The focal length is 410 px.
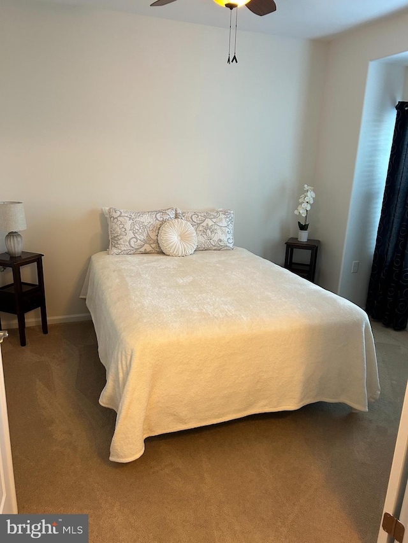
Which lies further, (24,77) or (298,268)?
(298,268)

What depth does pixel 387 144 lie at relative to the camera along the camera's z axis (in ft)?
12.1

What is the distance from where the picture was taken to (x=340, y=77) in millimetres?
3748

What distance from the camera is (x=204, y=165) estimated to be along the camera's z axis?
3.79 m

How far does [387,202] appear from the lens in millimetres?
3627

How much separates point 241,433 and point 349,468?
0.57m

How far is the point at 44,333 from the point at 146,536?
2157 mm

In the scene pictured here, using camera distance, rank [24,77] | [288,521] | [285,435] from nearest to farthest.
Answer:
[288,521], [285,435], [24,77]

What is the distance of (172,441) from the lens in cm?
220

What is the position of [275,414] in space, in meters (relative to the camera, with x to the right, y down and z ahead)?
(0.43, 0.85, 2.46)

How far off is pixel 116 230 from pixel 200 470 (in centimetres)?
200

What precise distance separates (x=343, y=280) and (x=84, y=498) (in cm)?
293

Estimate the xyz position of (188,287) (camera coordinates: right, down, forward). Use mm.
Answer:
(-99, 101, 2617)

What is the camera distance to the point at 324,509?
5.91 feet

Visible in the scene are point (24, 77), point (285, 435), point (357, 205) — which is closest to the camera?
point (285, 435)

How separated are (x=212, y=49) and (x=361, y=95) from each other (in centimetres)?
134

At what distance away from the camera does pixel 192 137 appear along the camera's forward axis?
370cm

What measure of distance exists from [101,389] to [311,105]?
320cm

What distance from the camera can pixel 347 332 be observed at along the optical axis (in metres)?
2.28

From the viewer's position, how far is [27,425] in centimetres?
228

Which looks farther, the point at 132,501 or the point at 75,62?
the point at 75,62

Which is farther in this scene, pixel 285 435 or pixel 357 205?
pixel 357 205

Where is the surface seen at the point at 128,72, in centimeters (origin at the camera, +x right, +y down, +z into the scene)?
(-62, -164, 339)
